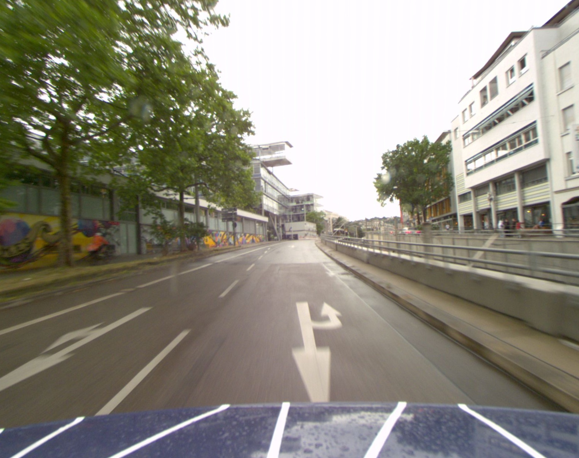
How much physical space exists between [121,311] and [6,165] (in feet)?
43.0

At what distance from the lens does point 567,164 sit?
89.9 feet

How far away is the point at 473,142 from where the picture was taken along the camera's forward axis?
41.7 meters

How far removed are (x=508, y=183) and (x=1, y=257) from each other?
149 ft

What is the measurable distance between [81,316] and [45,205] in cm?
1558

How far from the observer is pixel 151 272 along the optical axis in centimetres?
1543

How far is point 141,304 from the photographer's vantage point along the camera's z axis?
28.4 ft

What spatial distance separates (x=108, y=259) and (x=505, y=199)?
38.4 meters

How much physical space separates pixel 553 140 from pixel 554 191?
419cm

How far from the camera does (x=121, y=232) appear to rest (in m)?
25.5

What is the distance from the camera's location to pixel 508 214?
1636 inches

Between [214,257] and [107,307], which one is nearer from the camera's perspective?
[107,307]

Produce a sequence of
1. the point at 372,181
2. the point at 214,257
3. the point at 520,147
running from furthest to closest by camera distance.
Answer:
the point at 372,181
the point at 520,147
the point at 214,257

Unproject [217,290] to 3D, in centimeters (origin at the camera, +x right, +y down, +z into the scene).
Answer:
(-222, 186, 1048)

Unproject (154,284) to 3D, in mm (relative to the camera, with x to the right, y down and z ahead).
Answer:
(-4778, 1963, 12047)

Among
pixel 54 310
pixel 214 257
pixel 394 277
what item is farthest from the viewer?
pixel 214 257

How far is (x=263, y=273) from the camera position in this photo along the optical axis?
1406cm

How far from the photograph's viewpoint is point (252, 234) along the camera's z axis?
2208 inches

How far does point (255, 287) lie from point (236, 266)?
276 inches

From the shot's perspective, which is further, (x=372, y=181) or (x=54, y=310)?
(x=372, y=181)

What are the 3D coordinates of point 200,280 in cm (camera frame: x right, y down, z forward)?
(-329, 192, 1270)

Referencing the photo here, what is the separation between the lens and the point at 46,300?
9.49 m

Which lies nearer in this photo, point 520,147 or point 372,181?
point 520,147
